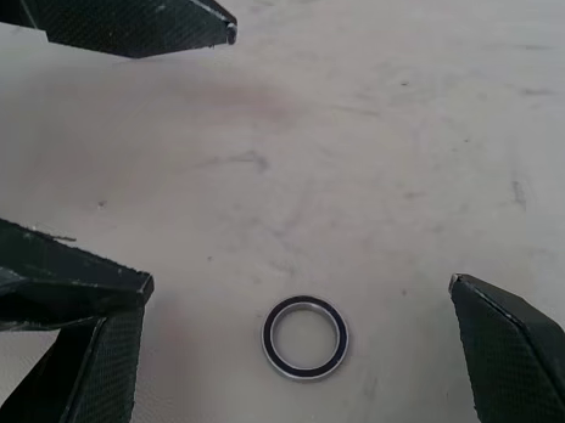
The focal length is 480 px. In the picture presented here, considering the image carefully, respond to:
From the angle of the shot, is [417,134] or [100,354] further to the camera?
[417,134]

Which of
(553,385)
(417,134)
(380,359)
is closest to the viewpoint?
(553,385)

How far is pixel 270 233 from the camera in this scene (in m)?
0.125

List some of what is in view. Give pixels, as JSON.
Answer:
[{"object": "small loose metal ring", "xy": [305, 337]}]

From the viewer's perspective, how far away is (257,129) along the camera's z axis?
14.6cm

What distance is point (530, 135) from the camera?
0.471ft

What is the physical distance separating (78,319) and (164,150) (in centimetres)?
7.6

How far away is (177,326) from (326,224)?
46 mm

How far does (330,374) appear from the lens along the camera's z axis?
4.08 inches

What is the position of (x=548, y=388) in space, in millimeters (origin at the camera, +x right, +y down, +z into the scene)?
(39, 26, 72)

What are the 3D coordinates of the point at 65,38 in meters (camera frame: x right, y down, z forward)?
(-0.056, -0.045, 0.119)

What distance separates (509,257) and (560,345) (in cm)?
4.6

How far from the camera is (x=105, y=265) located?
76 millimetres

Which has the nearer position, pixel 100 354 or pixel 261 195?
pixel 100 354

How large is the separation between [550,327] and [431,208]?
5.3 centimetres

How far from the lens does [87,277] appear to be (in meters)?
0.072

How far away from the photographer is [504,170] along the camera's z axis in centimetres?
13.6

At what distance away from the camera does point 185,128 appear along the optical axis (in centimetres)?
14.5
